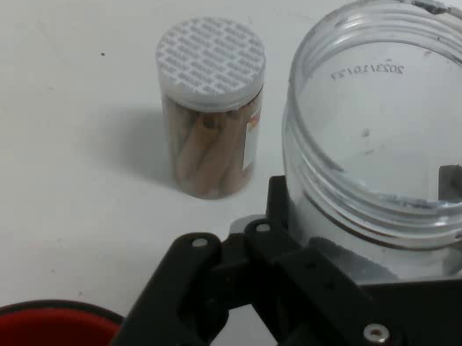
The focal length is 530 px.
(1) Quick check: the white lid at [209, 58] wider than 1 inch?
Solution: Yes
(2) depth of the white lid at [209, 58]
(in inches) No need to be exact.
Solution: 12 inches
